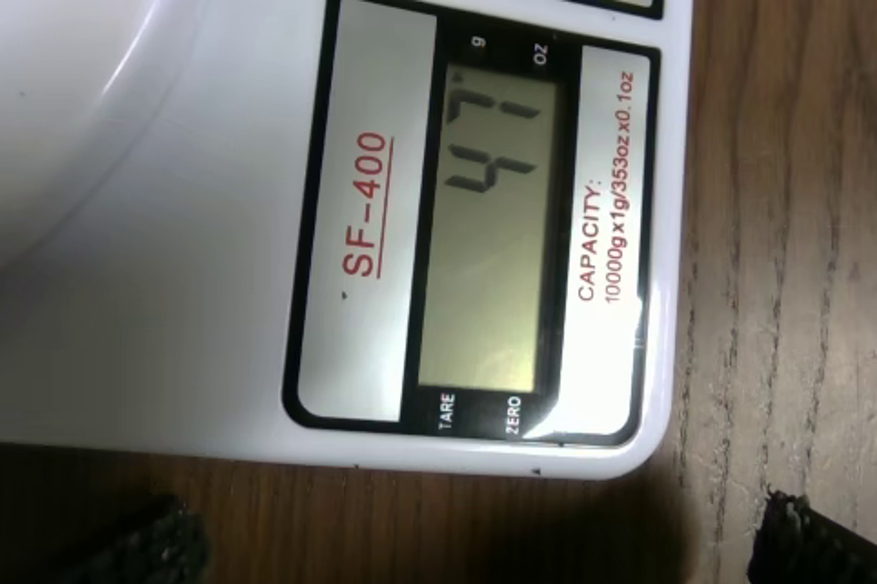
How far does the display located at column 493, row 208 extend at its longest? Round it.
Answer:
about 5 centimeters
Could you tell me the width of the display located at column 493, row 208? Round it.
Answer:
about 2 centimeters
